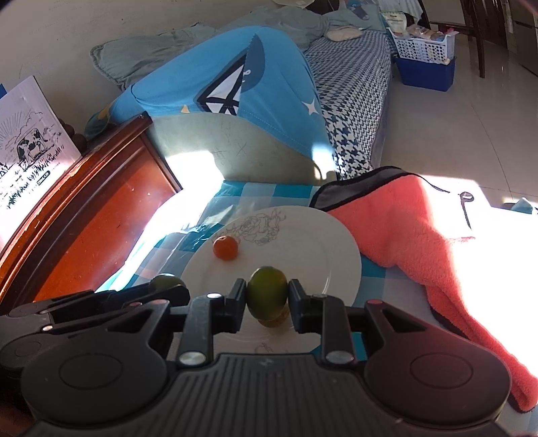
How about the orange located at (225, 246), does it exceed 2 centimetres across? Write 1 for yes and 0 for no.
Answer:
1
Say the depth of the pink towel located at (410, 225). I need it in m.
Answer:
Approximately 0.207 metres
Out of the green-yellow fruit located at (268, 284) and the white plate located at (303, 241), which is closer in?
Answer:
The green-yellow fruit
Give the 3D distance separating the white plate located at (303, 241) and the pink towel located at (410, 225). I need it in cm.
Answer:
Approximately 11.8 centimetres
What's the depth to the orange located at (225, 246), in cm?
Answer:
Approximately 29.1 centimetres
